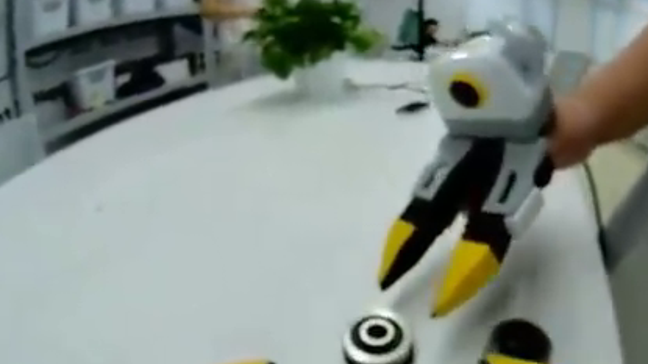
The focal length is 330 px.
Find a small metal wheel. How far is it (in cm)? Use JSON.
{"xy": [378, 347], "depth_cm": 17.4}
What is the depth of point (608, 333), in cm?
18.9
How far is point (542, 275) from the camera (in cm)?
25.0
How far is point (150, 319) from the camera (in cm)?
20.2
